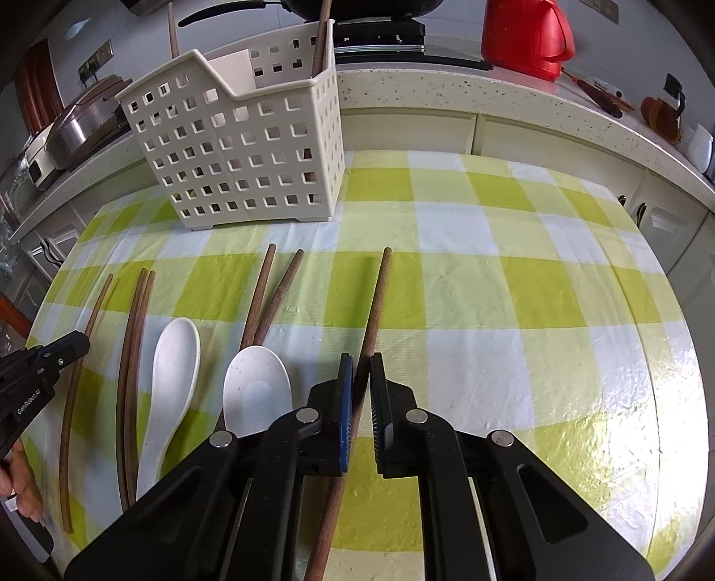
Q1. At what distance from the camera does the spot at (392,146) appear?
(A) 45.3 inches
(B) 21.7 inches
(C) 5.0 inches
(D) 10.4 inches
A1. (D)

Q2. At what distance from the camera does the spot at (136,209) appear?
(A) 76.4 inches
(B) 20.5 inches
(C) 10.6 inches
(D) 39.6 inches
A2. (C)

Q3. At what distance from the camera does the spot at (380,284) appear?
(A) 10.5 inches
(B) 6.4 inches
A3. (B)

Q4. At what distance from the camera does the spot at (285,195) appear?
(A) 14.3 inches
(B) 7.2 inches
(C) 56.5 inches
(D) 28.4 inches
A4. (B)

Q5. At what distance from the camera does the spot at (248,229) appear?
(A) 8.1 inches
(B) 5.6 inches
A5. (A)

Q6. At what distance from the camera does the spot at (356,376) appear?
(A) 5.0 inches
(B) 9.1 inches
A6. (A)

